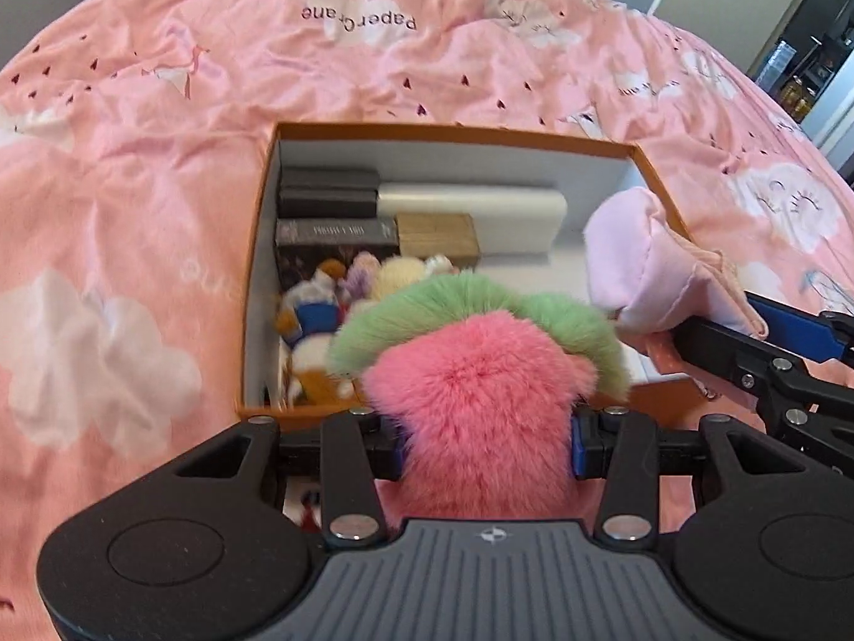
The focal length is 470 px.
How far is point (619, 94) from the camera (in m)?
0.724
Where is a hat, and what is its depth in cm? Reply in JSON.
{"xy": [646, 270], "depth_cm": 14.9}
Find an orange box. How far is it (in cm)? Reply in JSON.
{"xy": [453, 134], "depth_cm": 33.8}
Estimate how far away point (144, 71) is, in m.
0.391
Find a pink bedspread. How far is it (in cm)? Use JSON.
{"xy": [117, 177], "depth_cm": 27.1}
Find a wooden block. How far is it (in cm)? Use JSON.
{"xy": [436, 234], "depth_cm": 34.2}
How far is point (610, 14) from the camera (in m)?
1.023
